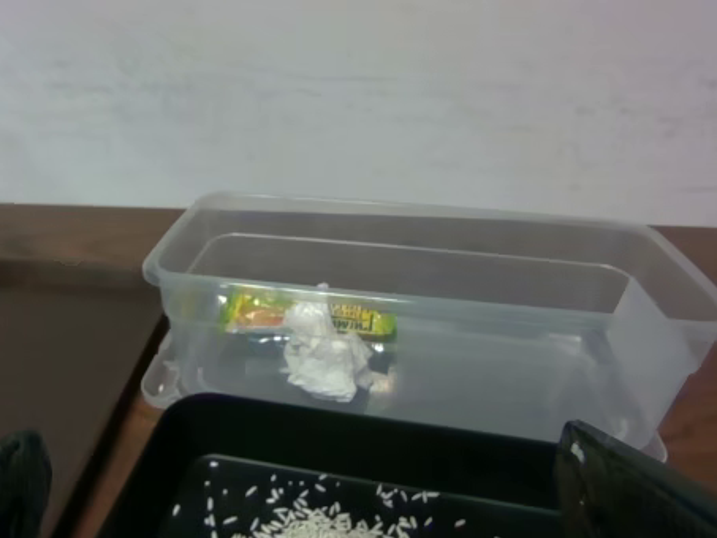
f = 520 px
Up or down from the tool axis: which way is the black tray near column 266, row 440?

Down

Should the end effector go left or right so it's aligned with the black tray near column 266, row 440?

Left

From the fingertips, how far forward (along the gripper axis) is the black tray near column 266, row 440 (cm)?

15.2 centimeters

